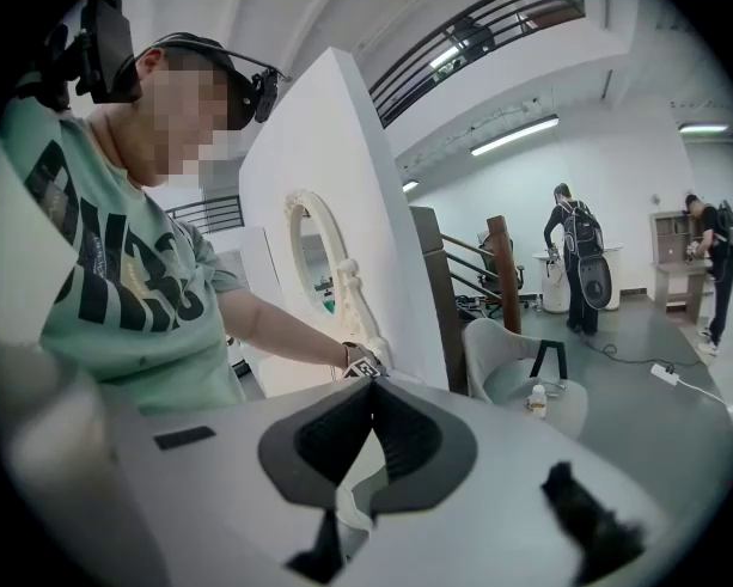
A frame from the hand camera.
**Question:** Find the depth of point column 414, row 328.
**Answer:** I'd say 51.6 cm.

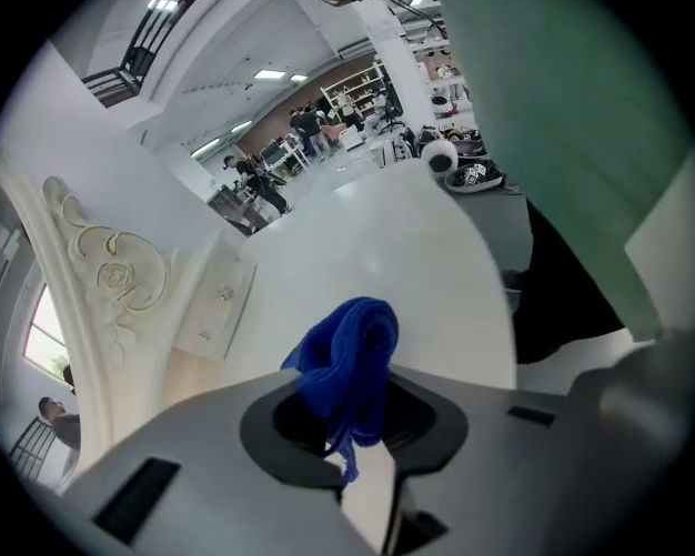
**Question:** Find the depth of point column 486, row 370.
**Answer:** I'd say 7.9 cm.

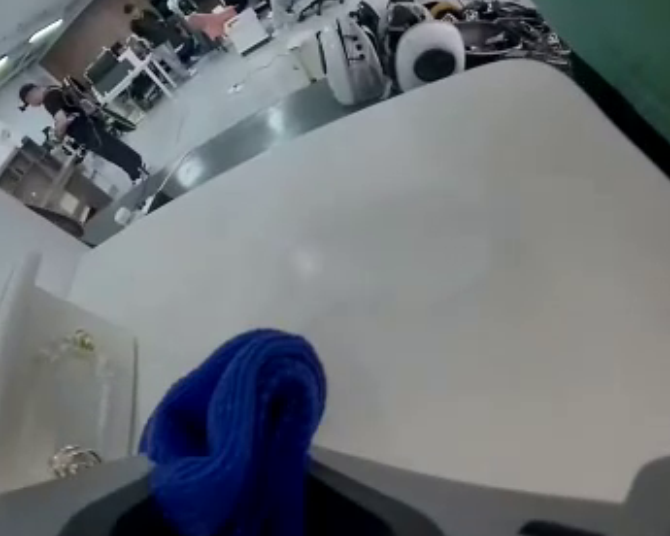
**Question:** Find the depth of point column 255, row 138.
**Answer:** I'd say 186.9 cm.

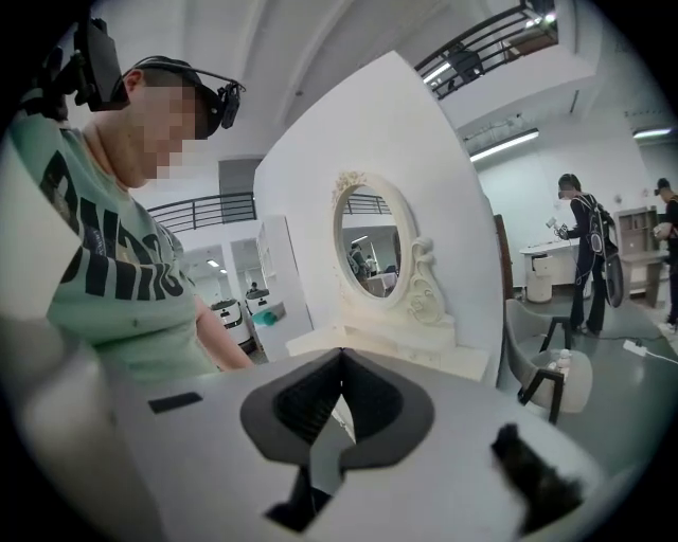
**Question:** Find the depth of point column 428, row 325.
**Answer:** I'd say 56.3 cm.

